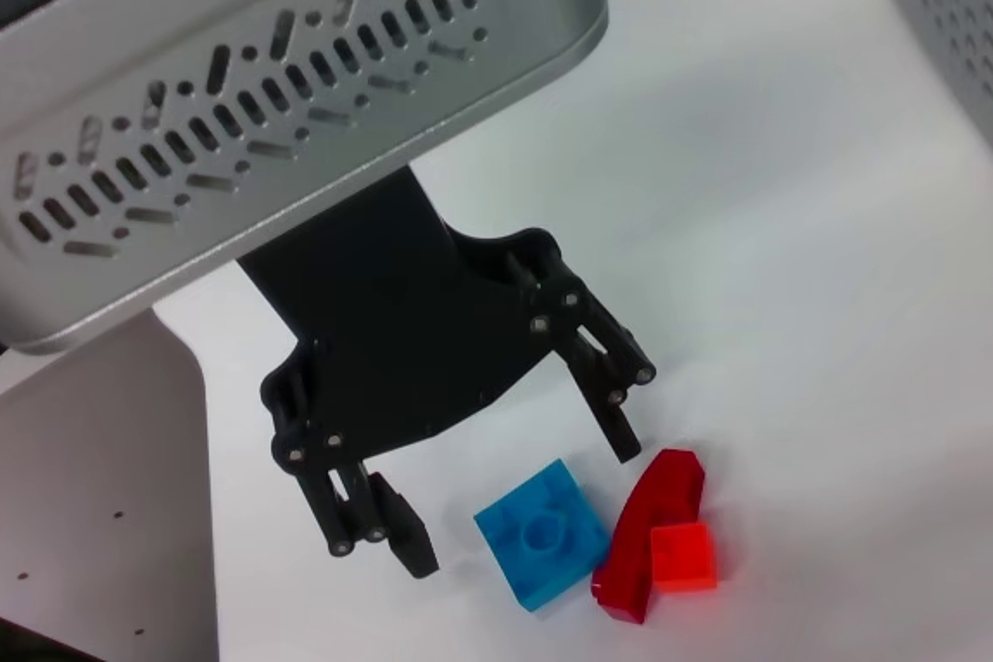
What would you say the width of the small bright red block near 686,557 is? Answer in a sentence. Answer: Edge to edge, the small bright red block near 686,557 spans 1.7 centimeters.
From where this photo was taken, how far away is the small bright red block near 686,557? Answer in a sentence. Answer: Along the camera's viewing axis, the small bright red block near 686,557 is 28.6 centimeters out.
What's the spatial distance between the dark red block near 641,536 and the small bright red block near 686,557? Answer in a sentence. Answer: The segment joining the dark red block near 641,536 and the small bright red block near 686,557 has a length of 1.3 centimeters.
